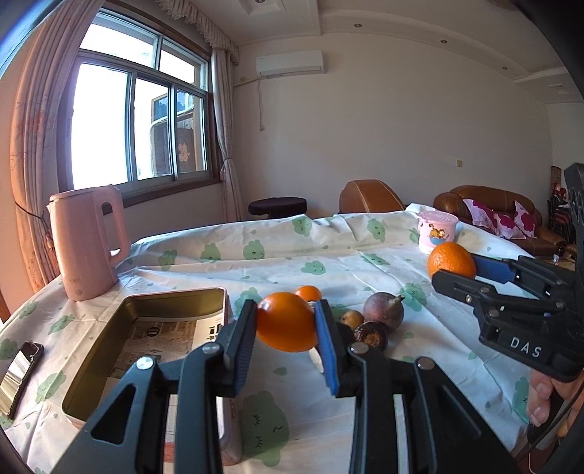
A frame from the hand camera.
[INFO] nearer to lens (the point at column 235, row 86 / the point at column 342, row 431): the point at column 342, row 431
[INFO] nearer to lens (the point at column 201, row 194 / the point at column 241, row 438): the point at column 241, row 438
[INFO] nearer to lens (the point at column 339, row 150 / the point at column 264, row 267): the point at column 264, row 267
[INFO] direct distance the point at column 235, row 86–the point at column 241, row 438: 304 centimetres
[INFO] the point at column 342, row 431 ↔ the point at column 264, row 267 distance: 32 centimetres
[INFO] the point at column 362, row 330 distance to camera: 20 centimetres
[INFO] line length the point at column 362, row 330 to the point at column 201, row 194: 206 centimetres
